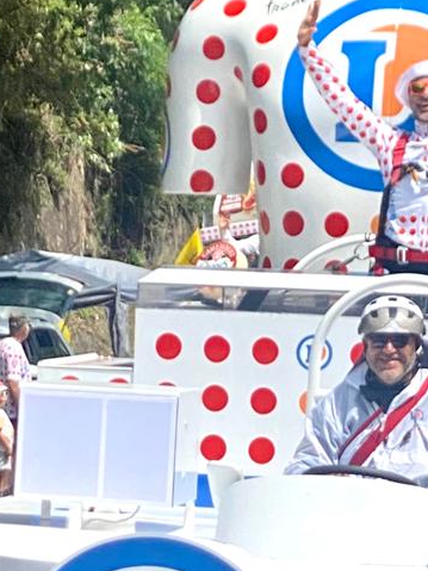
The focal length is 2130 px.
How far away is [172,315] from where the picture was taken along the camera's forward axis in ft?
26.3

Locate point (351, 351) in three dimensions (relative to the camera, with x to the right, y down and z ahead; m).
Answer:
(0.51, 0.24, 7.86)

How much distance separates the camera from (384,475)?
641 centimetres

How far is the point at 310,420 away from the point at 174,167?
3.49 metres

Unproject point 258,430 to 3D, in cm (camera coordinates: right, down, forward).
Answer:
(17, 55, 796)

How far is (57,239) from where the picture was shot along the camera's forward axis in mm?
33971

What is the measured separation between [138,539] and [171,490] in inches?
42.4

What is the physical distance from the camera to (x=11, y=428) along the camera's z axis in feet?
55.7

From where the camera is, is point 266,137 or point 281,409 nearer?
point 281,409

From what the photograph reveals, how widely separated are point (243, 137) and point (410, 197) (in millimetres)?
1665

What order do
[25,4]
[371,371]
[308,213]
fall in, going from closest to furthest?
[371,371]
[308,213]
[25,4]

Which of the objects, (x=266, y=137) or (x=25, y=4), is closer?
(x=266, y=137)

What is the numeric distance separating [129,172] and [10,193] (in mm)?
5635

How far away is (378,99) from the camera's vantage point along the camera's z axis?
382 inches

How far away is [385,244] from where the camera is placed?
8.61m

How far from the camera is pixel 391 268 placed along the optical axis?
8528 mm

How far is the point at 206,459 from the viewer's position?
7983 millimetres

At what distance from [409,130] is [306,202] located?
2.54ft

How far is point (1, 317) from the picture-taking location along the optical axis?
80.1ft

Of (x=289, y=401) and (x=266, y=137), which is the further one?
(x=266, y=137)

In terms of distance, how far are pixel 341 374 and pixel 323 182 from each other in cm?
192

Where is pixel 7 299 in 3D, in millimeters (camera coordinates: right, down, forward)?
(-2452, 172, 25410)

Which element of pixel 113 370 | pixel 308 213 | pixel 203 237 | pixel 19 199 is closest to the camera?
pixel 113 370
